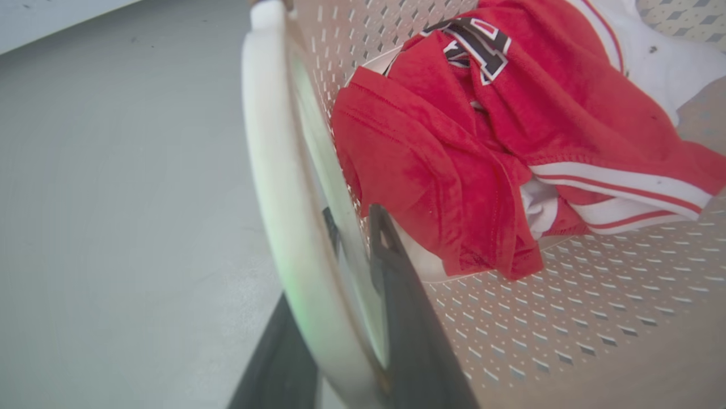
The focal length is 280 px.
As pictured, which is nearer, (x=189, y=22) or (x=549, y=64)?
(x=549, y=64)

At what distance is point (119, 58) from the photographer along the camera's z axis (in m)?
0.259

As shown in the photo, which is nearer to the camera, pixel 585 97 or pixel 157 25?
pixel 585 97

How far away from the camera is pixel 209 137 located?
27.1cm

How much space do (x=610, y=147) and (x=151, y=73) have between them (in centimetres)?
37.3

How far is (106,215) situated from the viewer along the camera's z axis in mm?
263

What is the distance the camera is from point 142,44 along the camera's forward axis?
0.261 m

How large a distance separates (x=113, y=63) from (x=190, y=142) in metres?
0.108

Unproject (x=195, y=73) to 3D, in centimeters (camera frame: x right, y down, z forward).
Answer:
(-16.4, -11.9, 26.7)

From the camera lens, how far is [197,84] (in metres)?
0.268

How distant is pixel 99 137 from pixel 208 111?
10.9 cm

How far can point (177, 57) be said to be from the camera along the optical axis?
265 mm

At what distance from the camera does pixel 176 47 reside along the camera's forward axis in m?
0.264

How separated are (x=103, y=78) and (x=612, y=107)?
1.366ft

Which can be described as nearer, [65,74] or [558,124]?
[558,124]

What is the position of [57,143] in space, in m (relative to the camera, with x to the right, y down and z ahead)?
(-0.301, -0.051, 0.257)

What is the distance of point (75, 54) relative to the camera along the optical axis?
0.255 metres

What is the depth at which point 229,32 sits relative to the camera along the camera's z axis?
26.9 centimetres

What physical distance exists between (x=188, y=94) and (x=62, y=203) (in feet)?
0.544

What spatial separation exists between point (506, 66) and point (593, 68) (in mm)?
50

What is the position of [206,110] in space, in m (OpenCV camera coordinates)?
(-0.154, -0.083, 0.270)
